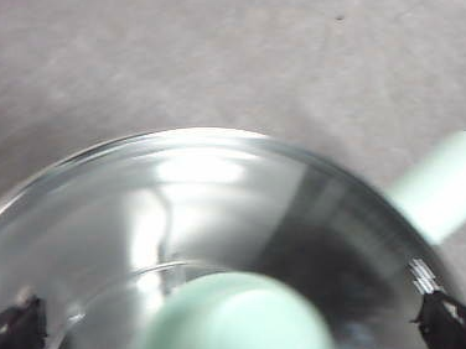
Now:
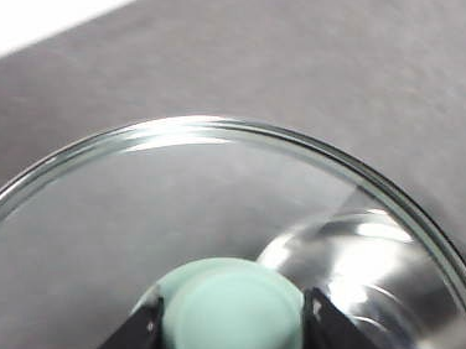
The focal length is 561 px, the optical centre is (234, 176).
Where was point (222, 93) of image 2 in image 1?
[35, 2]
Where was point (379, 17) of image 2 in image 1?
out of view
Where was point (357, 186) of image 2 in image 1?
moved
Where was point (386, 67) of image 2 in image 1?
out of view
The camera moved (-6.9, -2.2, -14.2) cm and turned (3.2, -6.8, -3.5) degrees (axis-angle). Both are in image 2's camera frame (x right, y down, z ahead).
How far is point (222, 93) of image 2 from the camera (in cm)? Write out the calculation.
Same point in image 1: (35, 2)
Lens distortion: small
With the camera's turn undone = (35, 2) rotated by (-3.2, 6.8, 3.5) degrees = (119, 32)
Parallax in x = 119 − 222 = -103 px
Pixels from centre = 119 − 234 = -115 px
Depth = (focal length × move right − pixels from centre × move ahead) ÷ parallax = (561 × (-6.9) − (-115) × (-14.2)) ÷ (-103) = (-3870.9 − 1633) ÷ (-103) = -5503.9 ÷ (-103) = 53.4 cm
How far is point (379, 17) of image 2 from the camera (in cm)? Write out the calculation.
Same point in image 1: out of view, so can't triangulate
Depth ≈ 62.0 cm
